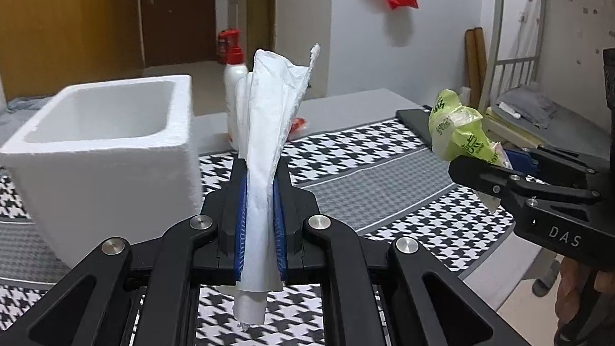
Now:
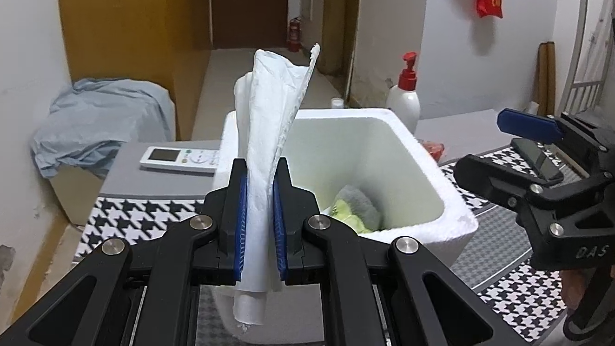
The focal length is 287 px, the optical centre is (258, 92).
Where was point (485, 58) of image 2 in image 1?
[403, 49]
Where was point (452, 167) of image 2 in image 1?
[312, 139]
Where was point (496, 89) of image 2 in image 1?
[420, 77]
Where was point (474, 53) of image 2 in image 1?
[391, 45]
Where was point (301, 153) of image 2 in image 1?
[114, 114]
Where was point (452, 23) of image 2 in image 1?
[362, 17]
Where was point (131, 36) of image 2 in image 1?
[54, 54]
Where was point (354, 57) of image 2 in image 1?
hidden
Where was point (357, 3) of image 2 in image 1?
[274, 9]
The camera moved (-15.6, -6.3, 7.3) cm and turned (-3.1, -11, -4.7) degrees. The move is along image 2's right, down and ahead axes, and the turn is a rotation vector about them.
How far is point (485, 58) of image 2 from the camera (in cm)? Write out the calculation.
Same point in image 1: (403, 49)
Lens distortion: too large to triangulate
Estimated depth ≈ 136.3 cm
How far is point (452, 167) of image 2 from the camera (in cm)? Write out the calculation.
Same point in image 1: (312, 139)
Lens distortion: too large to triangulate
Estimated depth ≈ 41.4 cm
